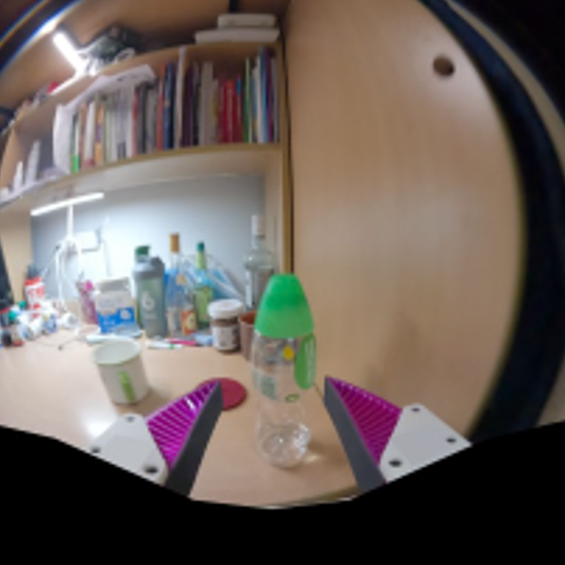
The depth at the point at (255, 188) is 859 millimetres.
Between the point at (337, 286) and the point at (160, 141), the object deeper in the scene is the point at (160, 141).
Relative to the camera, the point at (233, 166) sits at a depth of 604 millimetres.
The distance between the camera and the point at (272, 309) comes out to 210 millimetres.
The distance between the camera and the point at (376, 272) comes out to 238 millimetres.
